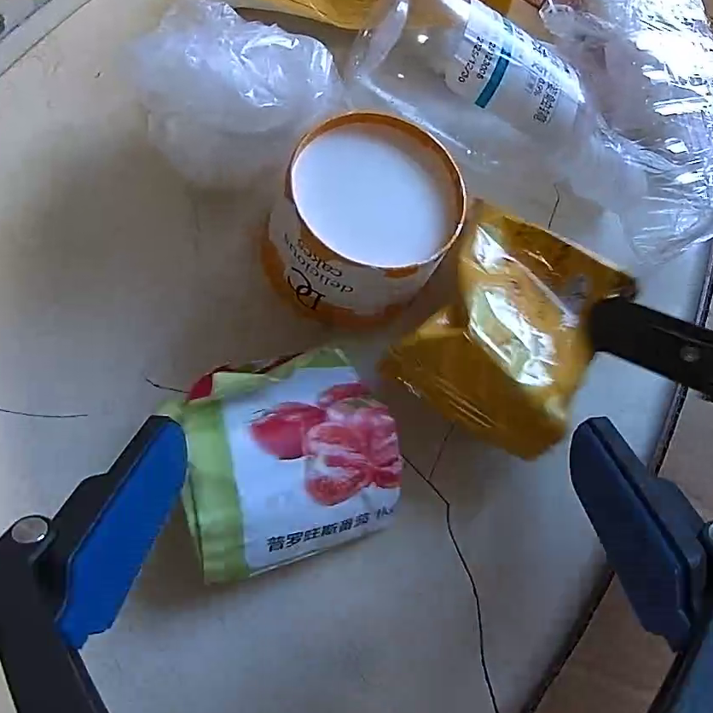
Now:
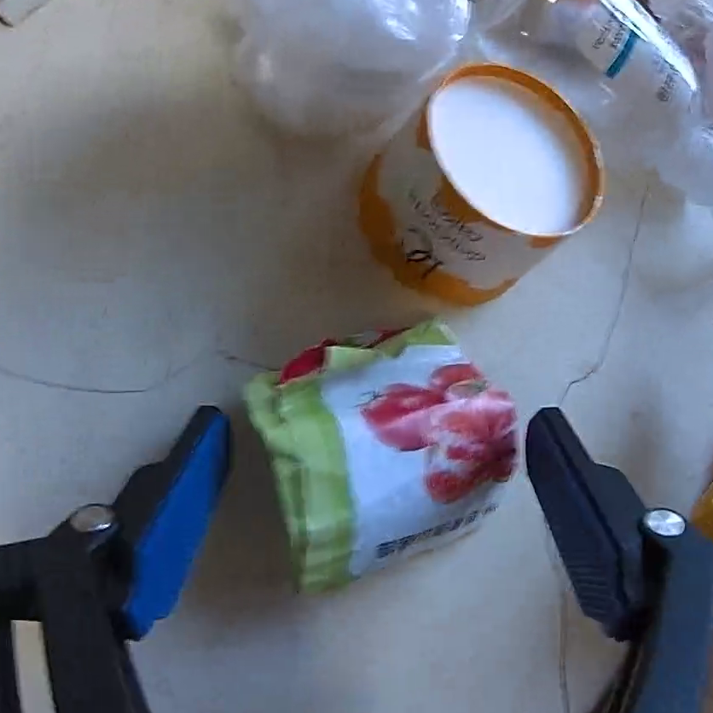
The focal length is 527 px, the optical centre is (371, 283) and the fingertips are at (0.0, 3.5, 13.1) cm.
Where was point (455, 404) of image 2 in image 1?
[335, 419]
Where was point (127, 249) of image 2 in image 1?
[72, 295]
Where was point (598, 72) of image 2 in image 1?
[469, 103]
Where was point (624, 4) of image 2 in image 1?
[499, 32]
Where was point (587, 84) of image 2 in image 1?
[466, 112]
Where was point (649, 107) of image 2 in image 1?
[532, 127]
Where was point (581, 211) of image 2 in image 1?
[444, 240]
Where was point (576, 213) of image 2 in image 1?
[440, 242]
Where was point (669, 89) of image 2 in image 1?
[549, 108]
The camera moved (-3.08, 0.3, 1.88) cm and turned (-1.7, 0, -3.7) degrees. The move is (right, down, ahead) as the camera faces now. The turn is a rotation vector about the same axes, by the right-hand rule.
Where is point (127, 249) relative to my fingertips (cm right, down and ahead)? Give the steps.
Same point in image 1: (72, 295)
Lens distortion: too large to triangulate
Estimated depth ≈ 12.8 cm
Right of the camera ≈ -6.4 cm
Down from the camera ≈ -0.9 cm
From the fingertips = (right, down, depth) − fingertips = (-6.4, -0.9, 12.8) − (0.0, 3.5, 13.1) = (-6.4, -4.4, -0.3) cm
Between the fingers? no
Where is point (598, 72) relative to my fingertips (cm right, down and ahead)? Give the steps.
Same point in image 1: (469, 103)
Lens distortion: too large to triangulate
Estimated depth ≈ 12.9 cm
Right of the camera ≈ 6.3 cm
Down from the camera ≈ -5.9 cm
From the fingertips = (right, down, depth) − fingertips = (6.3, -5.9, 12.9) − (0.0, 3.5, 13.1) = (6.3, -9.4, -0.2) cm
Between the fingers? no
